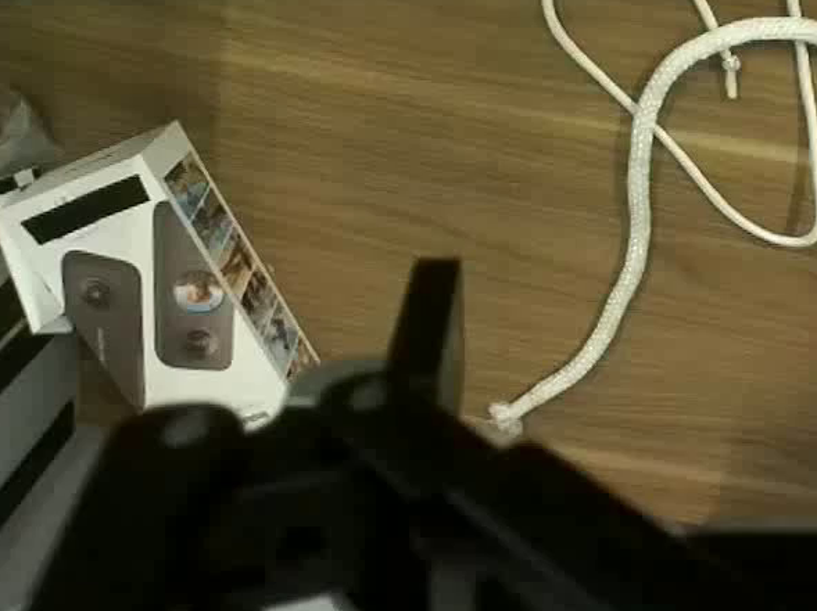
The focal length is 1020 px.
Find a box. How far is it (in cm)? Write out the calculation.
Position in the image: (138, 269)
Edges: (78, 330), (246, 239)
Size in pixels = √((246 - 78)² + (330 - 239)²) = 191 px
True size ≈ 12.5 cm
Depth = focal length × true size / size in pixels = 1020 × 12.5 / 191 = 66.8 cm
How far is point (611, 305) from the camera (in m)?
0.714
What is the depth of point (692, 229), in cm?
68.9
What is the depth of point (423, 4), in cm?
64.1
